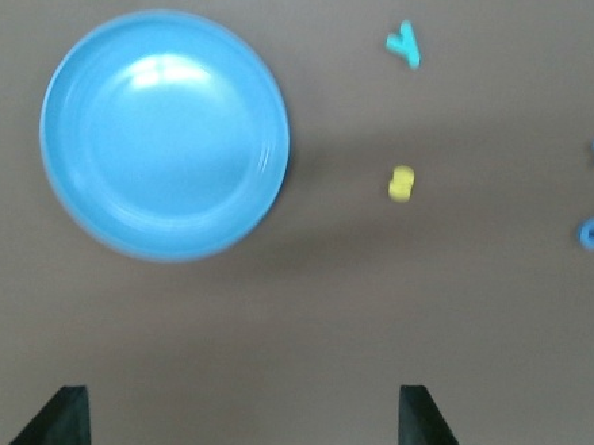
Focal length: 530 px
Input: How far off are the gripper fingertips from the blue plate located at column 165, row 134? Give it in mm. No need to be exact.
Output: 307
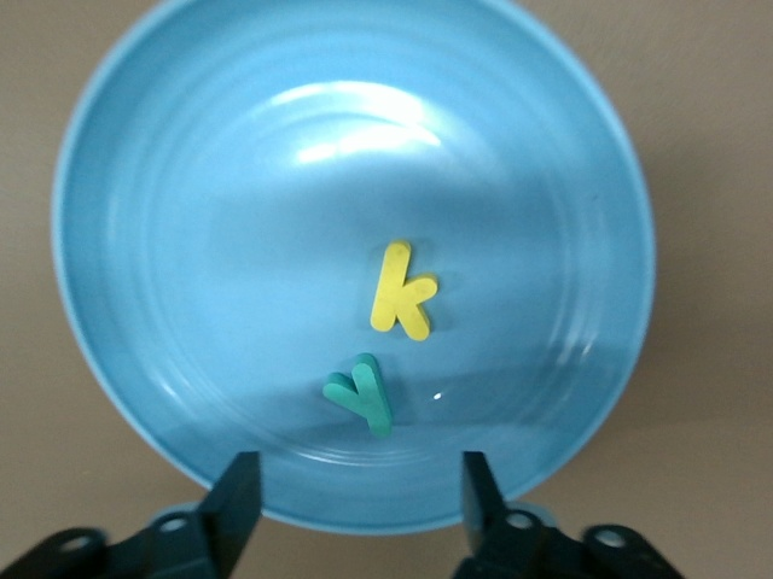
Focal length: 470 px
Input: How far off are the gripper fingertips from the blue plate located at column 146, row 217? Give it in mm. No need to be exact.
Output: 118
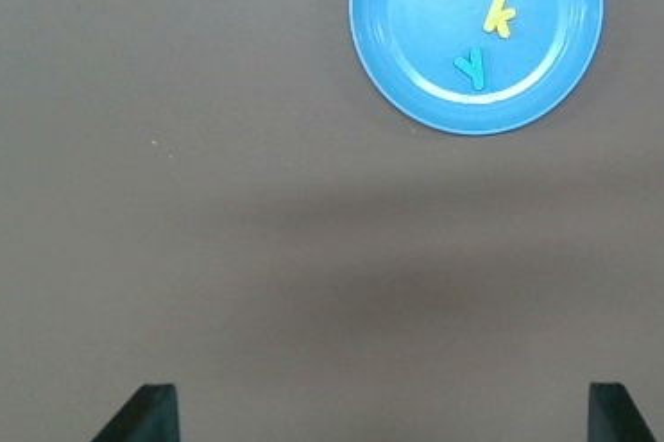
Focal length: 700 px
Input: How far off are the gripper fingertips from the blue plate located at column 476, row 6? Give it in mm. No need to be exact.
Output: 429
